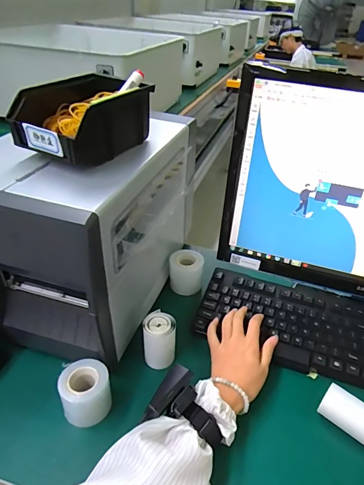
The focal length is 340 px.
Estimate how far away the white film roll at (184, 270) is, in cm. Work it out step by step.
Opposite edges: (186, 249), (186, 296)
True size ≈ 8.8 cm
Size in the image = 296 - 249 = 47 px
Depth = focal length · true size / size in the image = 340 · 8.8 / 47 = 63.7 cm
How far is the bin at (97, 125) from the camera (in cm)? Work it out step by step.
Opposite edges: (9, 107), (149, 133)
True size ≈ 19.3 cm
Size in the image = √((149 - 9)² + (133 - 107)²) = 142 px
Depth = focal length · true size / size in the image = 340 · 19.3 / 142 = 46.2 cm
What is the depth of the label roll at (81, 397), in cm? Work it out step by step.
Opposite edges: (85, 358), (85, 427)
True size ≈ 9.2 cm
Size in the image = 427 - 358 = 69 px
Depth = focal length · true size / size in the image = 340 · 9.2 / 69 = 45.3 cm
